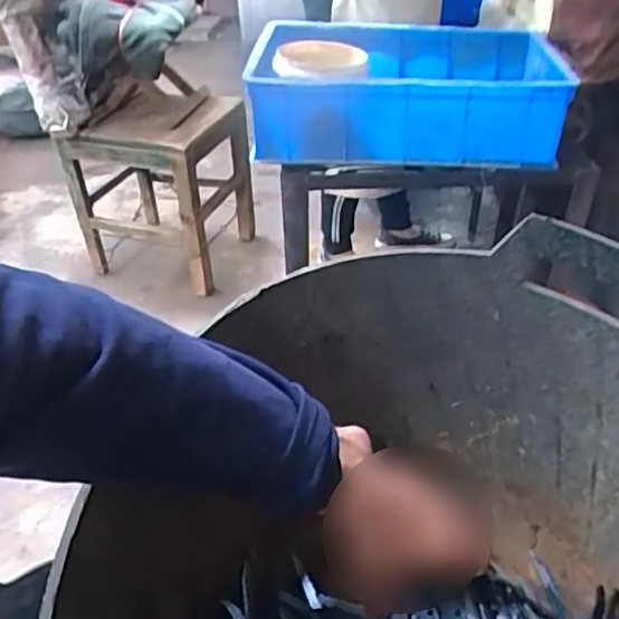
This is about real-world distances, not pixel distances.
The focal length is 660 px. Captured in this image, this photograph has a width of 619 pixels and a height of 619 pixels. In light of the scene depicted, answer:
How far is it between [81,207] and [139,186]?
647 millimetres

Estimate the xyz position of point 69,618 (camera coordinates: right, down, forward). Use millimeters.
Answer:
(-118, 153, 328)

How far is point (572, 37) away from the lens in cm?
131.1

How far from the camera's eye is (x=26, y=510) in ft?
4.604

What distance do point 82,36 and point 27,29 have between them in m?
0.162

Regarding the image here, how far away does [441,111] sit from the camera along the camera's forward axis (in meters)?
1.066

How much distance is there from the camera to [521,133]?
1.089m

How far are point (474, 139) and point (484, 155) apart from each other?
0.036 meters

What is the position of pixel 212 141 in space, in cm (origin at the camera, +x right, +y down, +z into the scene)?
(-28.0, -48.6, 191.9)

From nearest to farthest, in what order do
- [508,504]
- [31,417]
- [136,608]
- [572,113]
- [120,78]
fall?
[31,417]
[136,608]
[508,504]
[572,113]
[120,78]

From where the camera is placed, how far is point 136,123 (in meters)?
1.905

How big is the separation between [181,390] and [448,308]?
24.0 centimetres

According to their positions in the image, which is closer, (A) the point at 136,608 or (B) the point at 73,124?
(A) the point at 136,608

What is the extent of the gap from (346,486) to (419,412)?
153 mm

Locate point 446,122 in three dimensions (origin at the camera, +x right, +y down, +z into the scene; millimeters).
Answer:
(225, -307, 1089)

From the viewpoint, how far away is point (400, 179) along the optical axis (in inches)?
45.16

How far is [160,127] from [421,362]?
1.551 metres

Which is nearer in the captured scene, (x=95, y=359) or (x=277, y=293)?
(x=95, y=359)

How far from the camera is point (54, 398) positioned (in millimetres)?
258

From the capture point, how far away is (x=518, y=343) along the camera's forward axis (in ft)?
1.559

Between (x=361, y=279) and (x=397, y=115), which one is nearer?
(x=361, y=279)

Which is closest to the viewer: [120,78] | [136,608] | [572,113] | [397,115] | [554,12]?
[136,608]

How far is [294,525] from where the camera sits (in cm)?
51.9
